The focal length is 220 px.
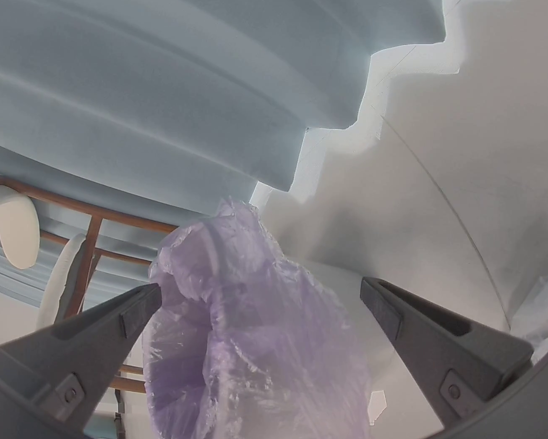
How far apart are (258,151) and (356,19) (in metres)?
0.285

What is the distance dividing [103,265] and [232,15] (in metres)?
0.958

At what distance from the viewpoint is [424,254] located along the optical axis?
0.241 metres

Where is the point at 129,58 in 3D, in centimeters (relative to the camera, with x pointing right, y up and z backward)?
(-22.2, 23.6, -23.1)

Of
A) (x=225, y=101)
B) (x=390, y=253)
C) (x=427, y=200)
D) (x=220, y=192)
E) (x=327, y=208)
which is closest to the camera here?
(x=427, y=200)

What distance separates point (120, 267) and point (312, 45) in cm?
98.2

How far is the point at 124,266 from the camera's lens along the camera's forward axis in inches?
30.75

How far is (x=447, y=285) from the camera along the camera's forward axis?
21.0 centimetres

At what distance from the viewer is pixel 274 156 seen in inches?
15.81

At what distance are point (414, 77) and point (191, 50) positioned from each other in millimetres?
360

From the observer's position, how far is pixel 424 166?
0.257 m

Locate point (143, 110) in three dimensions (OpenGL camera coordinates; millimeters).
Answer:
(-195, 156, -263)

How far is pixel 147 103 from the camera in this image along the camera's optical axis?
264mm

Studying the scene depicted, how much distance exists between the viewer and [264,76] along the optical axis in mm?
261

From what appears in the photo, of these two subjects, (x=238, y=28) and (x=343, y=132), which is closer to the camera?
(x=238, y=28)

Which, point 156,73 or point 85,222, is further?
point 85,222

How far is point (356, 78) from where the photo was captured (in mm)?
295

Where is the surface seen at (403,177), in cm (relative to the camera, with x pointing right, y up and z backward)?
(18.7, 5.4, -28.1)

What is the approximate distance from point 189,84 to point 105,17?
17.0cm

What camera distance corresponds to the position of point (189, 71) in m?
0.284

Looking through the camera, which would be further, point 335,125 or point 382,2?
point 335,125

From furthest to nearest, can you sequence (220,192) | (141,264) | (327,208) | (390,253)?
1. (141,264)
2. (220,192)
3. (327,208)
4. (390,253)

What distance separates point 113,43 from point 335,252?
0.490 m
